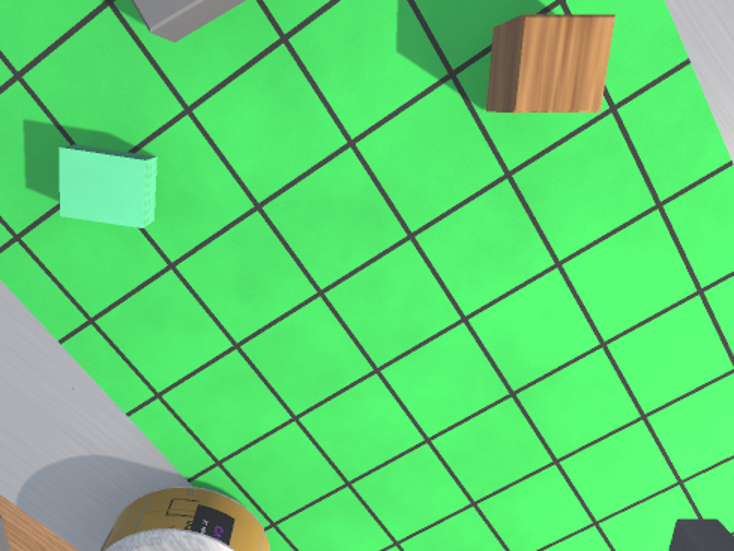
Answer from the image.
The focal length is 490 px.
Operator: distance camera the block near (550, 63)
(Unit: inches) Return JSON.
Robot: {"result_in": 6.6}
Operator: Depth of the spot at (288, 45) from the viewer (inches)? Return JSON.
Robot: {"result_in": 7.4}
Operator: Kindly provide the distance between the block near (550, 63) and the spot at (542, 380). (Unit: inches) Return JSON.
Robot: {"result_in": 5.7}
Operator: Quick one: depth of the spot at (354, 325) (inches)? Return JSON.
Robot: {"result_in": 9.0}
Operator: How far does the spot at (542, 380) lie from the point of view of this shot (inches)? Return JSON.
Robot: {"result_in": 9.6}
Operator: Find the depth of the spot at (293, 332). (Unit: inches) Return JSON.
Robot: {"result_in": 9.0}
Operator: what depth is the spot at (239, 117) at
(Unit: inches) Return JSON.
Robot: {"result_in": 7.7}
